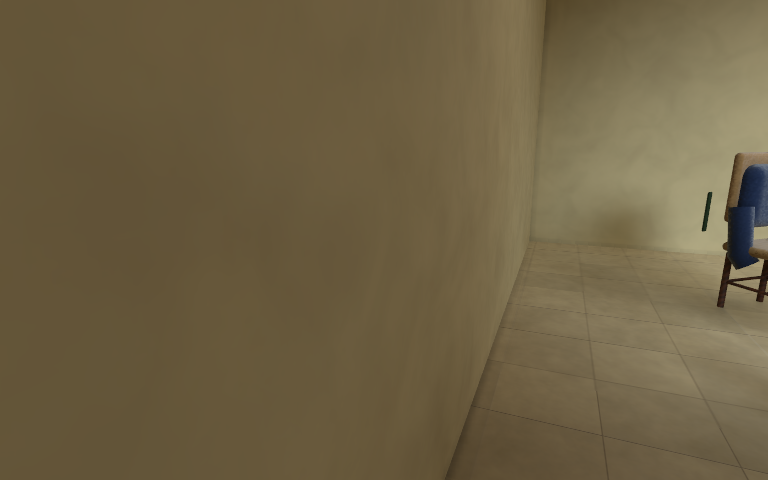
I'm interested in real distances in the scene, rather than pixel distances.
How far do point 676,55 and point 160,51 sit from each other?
554.5 cm

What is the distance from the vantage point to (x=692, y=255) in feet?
15.269

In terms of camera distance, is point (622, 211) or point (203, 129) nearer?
point (203, 129)

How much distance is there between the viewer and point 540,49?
4.543 metres

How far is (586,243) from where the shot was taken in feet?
16.899

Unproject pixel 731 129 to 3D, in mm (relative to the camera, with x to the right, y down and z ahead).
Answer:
(3652, -1161, 4376)

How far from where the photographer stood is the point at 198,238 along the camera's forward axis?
39.8cm

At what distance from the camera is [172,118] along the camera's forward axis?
0.362 m

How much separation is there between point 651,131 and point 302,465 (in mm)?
5326

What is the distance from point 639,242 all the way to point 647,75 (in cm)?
187.1

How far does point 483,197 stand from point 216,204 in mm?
1596

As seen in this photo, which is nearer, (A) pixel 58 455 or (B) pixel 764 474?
(A) pixel 58 455

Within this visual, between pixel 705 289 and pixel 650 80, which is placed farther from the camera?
pixel 650 80

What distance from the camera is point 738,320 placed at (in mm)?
2949

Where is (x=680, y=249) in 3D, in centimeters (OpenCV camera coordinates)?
(340.2, 10.9, 477.8)

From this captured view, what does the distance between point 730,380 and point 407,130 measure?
2.420 metres

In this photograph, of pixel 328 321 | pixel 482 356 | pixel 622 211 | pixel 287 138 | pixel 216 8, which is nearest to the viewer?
pixel 216 8

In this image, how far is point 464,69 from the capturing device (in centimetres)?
134.7

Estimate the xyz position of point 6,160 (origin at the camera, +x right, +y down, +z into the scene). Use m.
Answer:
(-0.232, -0.049, 0.256)

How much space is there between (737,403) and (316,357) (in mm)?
2364

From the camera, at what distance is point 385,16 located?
752 mm

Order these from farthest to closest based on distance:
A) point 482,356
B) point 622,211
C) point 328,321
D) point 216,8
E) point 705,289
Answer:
point 622,211 → point 705,289 → point 482,356 → point 328,321 → point 216,8

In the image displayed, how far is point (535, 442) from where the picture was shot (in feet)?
5.781
